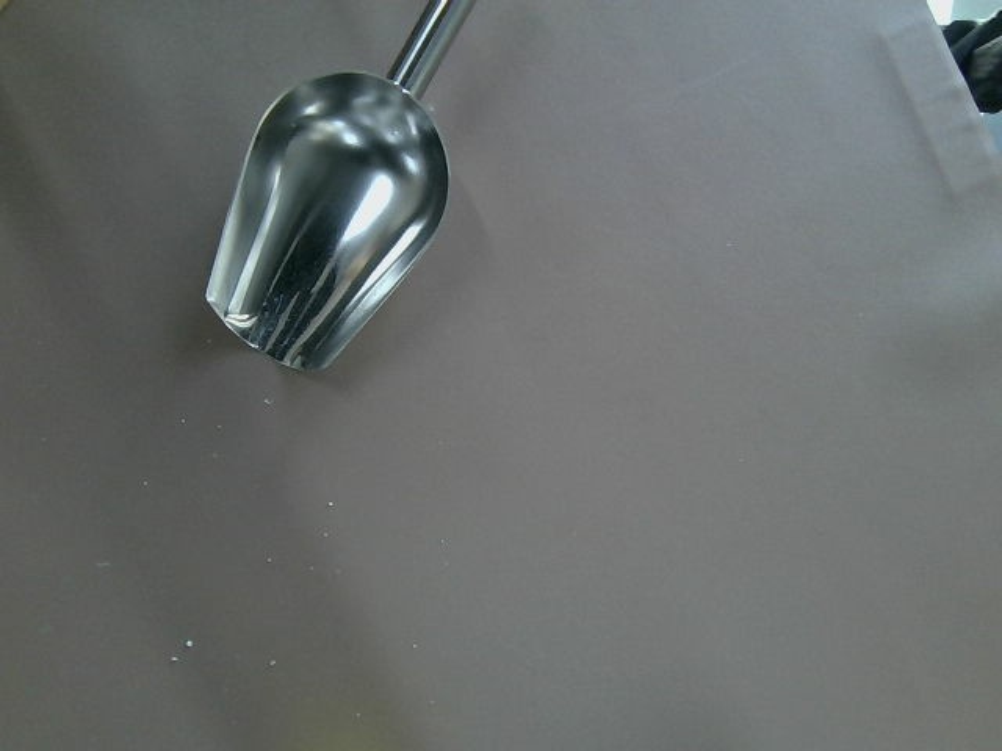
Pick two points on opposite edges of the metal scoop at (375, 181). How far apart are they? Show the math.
Physical size: about 9.5 cm
Edge pixels: (253, 139), (445, 206)
Size in the image = sqrt((445 - 253)^2 + (206 - 139)^2) = 203 px
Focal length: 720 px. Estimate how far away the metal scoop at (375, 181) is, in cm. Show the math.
Distance = focal length * physical size / size in the image = 720 * 9.5 / 203 = 33.7 cm
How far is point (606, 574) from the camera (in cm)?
38.5
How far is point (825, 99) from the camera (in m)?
0.391
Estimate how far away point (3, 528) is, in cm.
37.2
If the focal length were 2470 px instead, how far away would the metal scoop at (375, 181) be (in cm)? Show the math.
Distance = focal length * physical size / size in the image = 2470 * 9.5 / 203 = 115.6 cm
